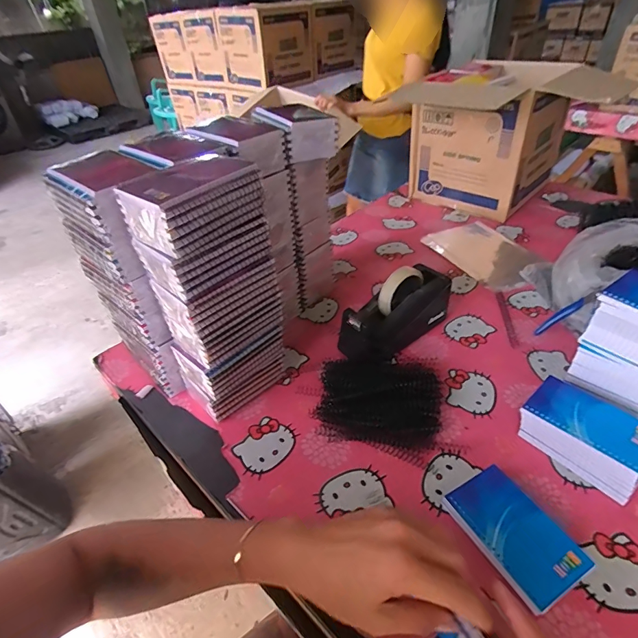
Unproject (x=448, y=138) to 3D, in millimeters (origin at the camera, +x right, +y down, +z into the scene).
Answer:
(337, -471, 1047)

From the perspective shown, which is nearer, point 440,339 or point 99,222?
point 99,222

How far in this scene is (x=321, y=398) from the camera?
1.965 feet

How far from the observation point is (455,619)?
29.3 centimetres

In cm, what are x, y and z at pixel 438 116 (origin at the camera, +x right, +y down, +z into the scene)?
(30.8, -52.2, 103.5)

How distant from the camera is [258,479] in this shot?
1.725 ft

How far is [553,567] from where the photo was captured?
406mm

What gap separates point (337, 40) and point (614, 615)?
8.566 ft

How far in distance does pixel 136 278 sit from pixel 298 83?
6.337ft

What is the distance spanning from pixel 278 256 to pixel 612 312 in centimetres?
48.0

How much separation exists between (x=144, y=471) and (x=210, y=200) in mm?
1465

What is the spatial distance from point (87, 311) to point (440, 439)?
2.54 meters

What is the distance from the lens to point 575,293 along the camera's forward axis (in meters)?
0.67

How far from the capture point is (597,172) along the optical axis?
226.5cm

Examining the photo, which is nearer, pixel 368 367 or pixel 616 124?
pixel 368 367

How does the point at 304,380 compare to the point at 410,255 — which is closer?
the point at 304,380

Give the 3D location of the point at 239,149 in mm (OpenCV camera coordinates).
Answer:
(-107, -227, 541)

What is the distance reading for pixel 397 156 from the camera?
5.772ft

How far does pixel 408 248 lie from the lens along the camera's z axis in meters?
0.96

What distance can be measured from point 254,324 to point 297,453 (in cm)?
18.7

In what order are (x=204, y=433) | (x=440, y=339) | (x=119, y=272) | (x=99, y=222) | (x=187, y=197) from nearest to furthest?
1. (x=187, y=197)
2. (x=99, y=222)
3. (x=119, y=272)
4. (x=204, y=433)
5. (x=440, y=339)

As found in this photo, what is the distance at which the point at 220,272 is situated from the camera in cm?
46.7

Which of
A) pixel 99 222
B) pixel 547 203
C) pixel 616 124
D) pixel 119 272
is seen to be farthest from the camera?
pixel 616 124
